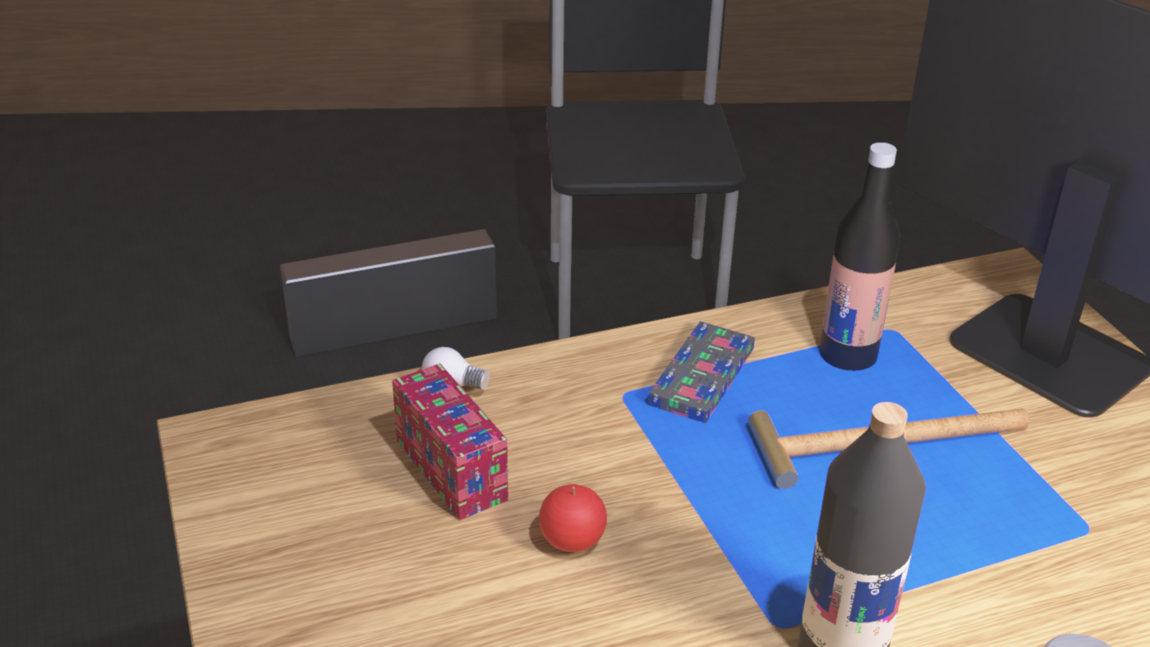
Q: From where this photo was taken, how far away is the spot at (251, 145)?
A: Approximately 4.06 m.
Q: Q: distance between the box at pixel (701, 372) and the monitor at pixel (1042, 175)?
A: Roughly 0.48 m in a straight line.
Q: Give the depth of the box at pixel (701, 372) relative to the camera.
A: Close to 1.67 m.
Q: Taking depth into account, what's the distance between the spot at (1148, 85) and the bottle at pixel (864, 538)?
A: I get 0.67 m.
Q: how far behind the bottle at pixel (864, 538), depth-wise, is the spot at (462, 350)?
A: Roughly 2.06 m farther from the camera.
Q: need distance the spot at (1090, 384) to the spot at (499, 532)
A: It comes to 0.78 m.
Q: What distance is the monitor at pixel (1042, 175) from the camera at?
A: About 1.64 m from the camera.
